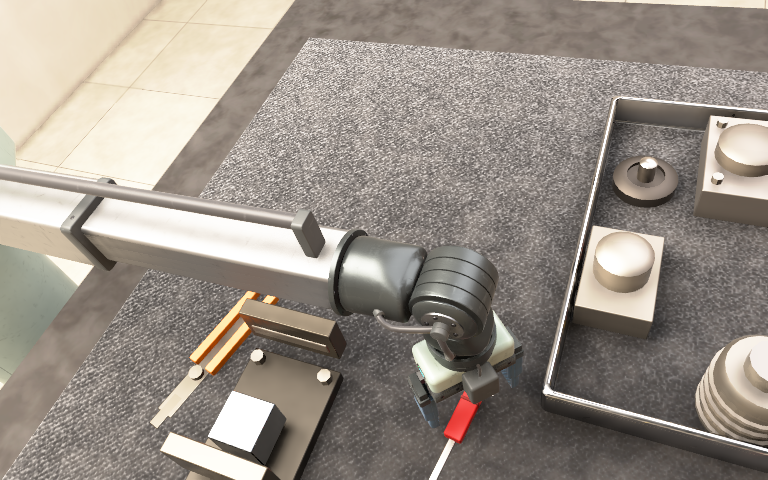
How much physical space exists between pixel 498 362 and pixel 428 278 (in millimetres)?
159

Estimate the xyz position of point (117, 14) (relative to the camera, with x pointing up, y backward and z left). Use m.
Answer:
(1.093, -2.921, 1.291)

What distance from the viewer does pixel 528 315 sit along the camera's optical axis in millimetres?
793

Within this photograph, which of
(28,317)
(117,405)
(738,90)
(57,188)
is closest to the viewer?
(57,188)

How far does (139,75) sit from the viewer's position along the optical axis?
276.3 cm

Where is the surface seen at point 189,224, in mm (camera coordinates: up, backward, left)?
(16, -617, 199)

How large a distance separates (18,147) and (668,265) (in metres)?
2.665

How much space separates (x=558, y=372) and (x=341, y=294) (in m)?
0.340

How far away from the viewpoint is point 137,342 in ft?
2.882

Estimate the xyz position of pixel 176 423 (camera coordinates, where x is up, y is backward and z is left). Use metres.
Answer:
(-0.240, -0.788, 0.271)

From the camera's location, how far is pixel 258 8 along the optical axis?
2.937 meters

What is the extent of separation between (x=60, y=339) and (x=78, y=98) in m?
2.176

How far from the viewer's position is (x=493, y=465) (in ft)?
2.251

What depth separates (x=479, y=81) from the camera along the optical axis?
1.097 m

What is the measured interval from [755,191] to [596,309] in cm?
27.3

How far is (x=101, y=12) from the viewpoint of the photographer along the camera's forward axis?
2.835 m

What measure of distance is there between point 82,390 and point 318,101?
635 mm

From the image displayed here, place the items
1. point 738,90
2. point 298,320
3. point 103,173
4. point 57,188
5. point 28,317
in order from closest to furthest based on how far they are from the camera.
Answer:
point 57,188 < point 298,320 < point 738,90 < point 28,317 < point 103,173

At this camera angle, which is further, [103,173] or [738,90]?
[103,173]

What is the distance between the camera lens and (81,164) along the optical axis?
8.002 feet

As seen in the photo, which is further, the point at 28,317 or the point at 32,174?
the point at 28,317

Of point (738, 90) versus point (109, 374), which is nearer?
point (109, 374)

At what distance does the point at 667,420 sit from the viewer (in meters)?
0.641
